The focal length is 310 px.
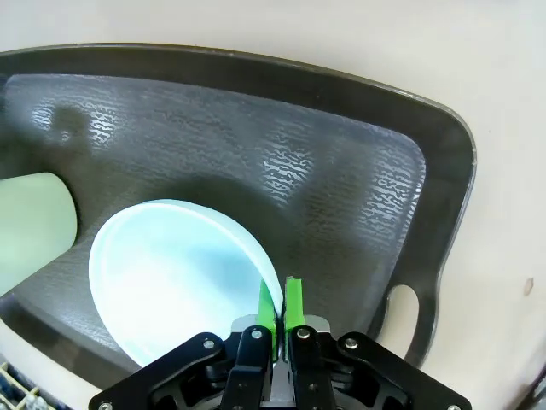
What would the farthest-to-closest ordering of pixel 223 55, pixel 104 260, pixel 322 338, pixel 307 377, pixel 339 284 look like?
pixel 339 284 > pixel 104 260 > pixel 223 55 > pixel 322 338 > pixel 307 377

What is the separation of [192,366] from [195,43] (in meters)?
0.170

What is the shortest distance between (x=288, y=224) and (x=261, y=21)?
0.120 m

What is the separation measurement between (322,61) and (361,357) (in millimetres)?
145

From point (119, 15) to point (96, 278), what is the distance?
0.568 feet

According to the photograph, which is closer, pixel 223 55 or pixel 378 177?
pixel 223 55

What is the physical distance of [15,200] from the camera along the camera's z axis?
14.9 cm

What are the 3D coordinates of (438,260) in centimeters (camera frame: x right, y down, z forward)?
(8.9, 2.6, 15.1)

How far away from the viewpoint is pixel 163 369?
0.280ft

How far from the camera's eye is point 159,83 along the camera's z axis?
0.559ft

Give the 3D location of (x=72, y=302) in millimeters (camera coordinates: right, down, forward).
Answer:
(-182, 82, 231)

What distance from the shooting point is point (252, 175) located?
0.582 ft

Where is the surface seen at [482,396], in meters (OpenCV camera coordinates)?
(0.193, 0.171, 0.203)

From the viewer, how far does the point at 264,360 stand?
9.0 centimetres

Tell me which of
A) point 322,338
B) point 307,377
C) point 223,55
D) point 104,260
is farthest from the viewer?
point 104,260

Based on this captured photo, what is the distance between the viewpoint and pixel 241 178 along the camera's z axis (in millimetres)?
179

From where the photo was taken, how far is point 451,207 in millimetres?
146

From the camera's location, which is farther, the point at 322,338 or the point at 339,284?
the point at 339,284

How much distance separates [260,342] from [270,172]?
10.0cm

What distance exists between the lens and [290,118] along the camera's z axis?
0.166 m

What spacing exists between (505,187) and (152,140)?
0.742ft

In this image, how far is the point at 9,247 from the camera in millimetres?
137
